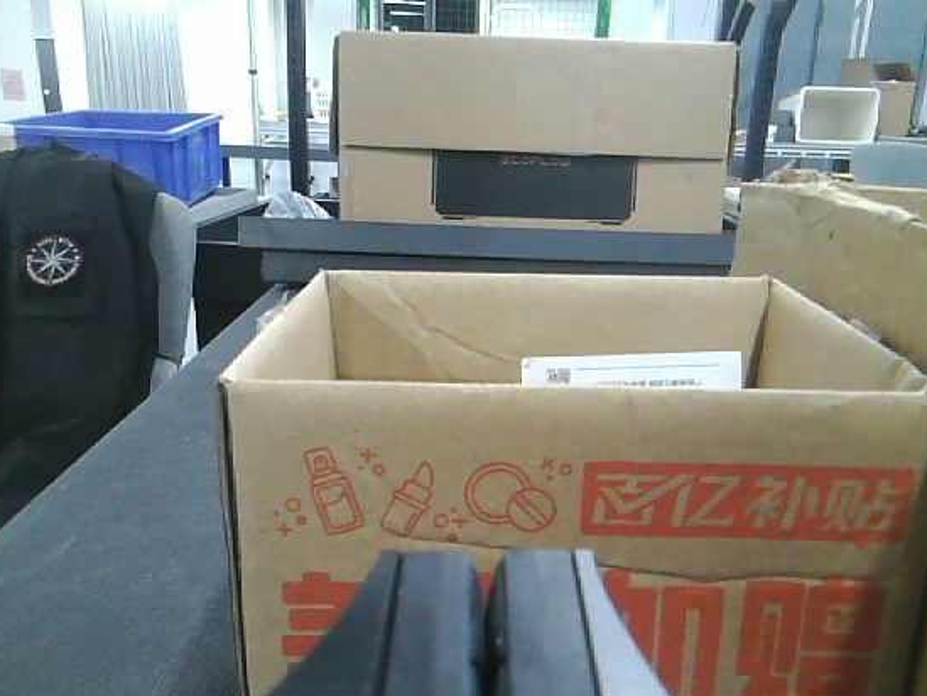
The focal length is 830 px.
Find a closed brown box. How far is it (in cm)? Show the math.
Position in the image: (531, 132)
Edges: (337, 124), (729, 139)
Apparent size = √((729 - 337)² + (139 - 124)²) = 392 px
True size ≈ 46.0 cm
Depth = focal length · true size / apparent size = 830 · 46.0 / 392 = 97.4 cm
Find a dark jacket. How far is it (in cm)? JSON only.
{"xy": [44, 321], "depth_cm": 114.2}
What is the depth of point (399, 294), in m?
0.370
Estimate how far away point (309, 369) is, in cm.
33.4
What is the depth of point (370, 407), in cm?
22.7
